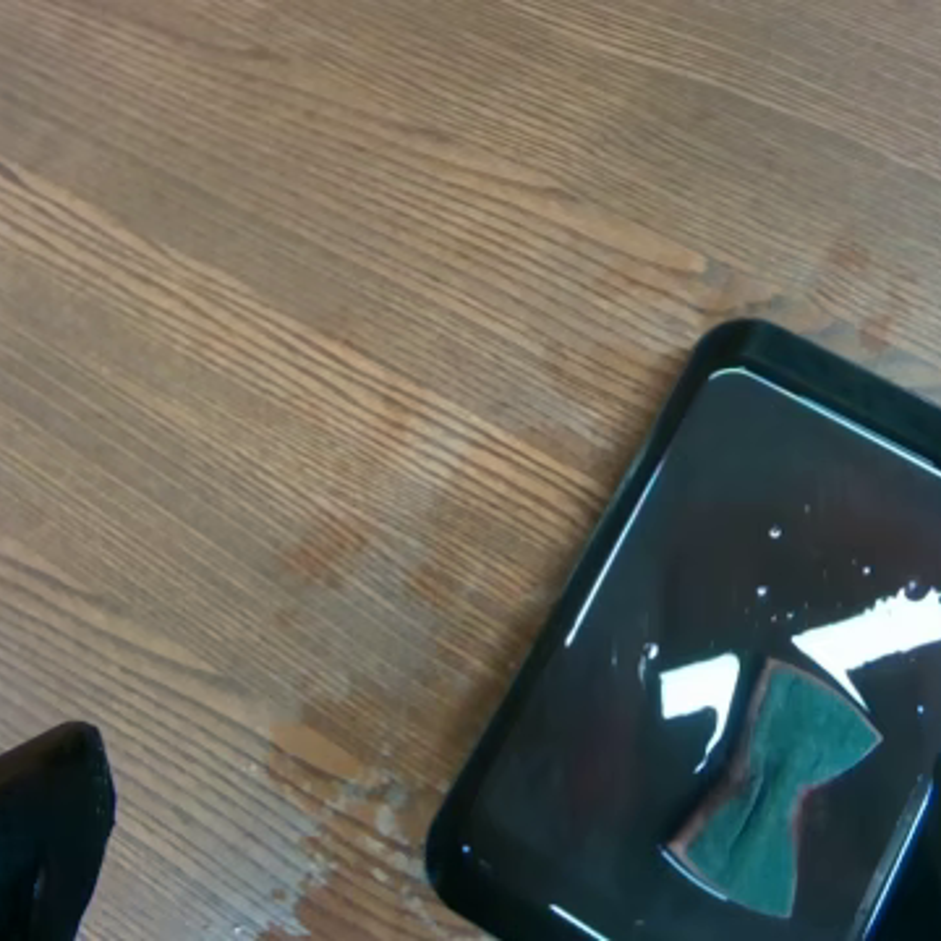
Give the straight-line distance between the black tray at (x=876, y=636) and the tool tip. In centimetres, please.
Approx. 31.7 cm
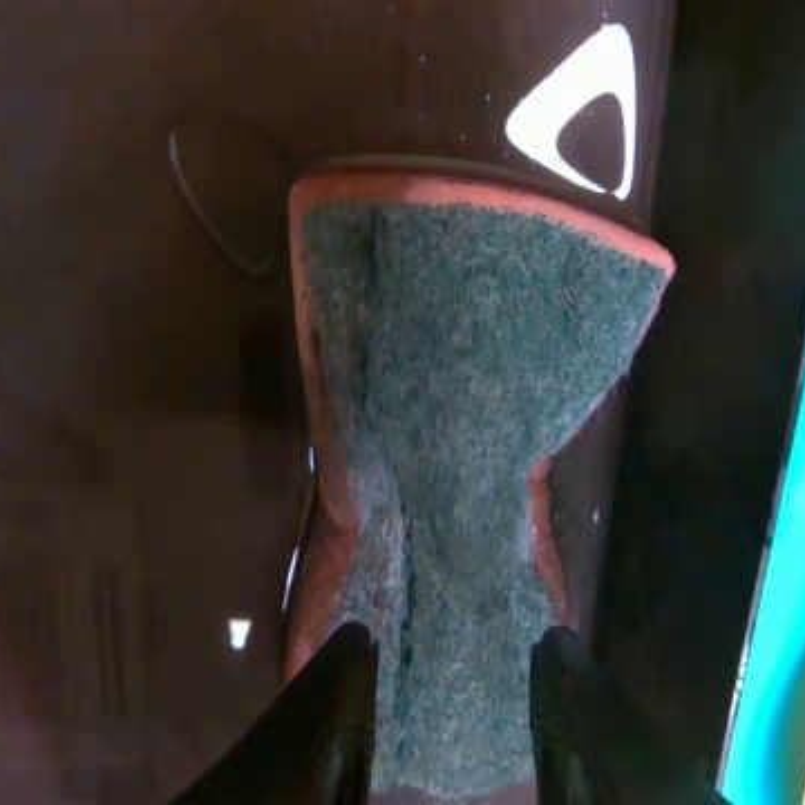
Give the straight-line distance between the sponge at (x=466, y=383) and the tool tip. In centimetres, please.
Approx. 3.7 cm
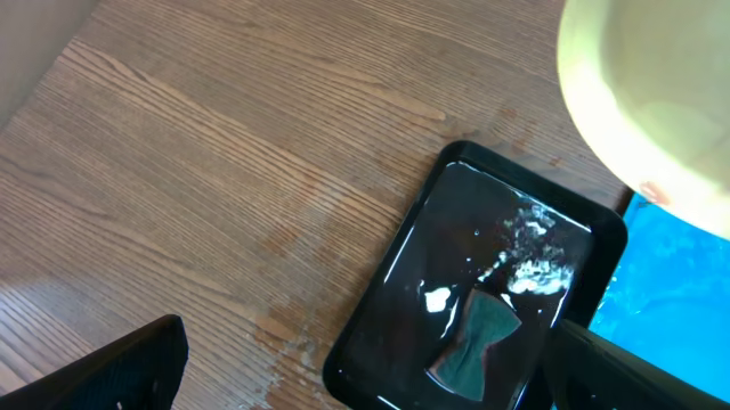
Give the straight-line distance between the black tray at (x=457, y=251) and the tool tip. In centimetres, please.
Approx. 29.9 cm
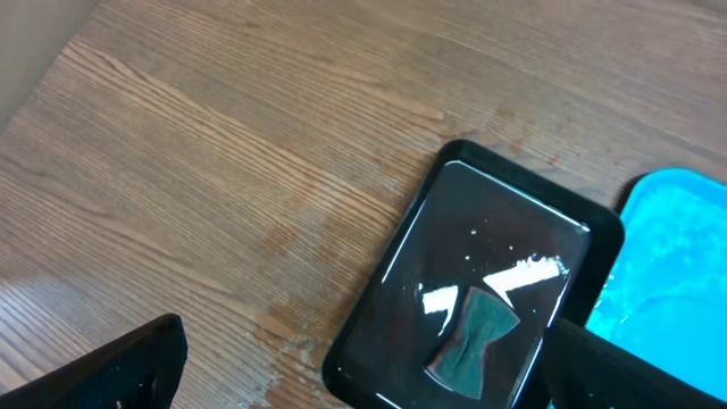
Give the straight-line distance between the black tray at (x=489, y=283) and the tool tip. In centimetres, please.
Approx. 30.7 cm
